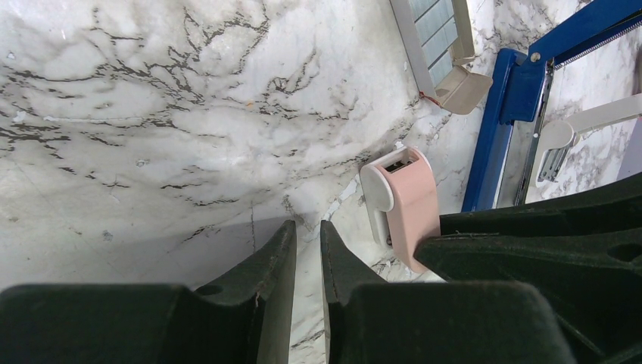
forward distance from the jaw tips along the gripper's axis to the stapler located at (397,177): 19mm
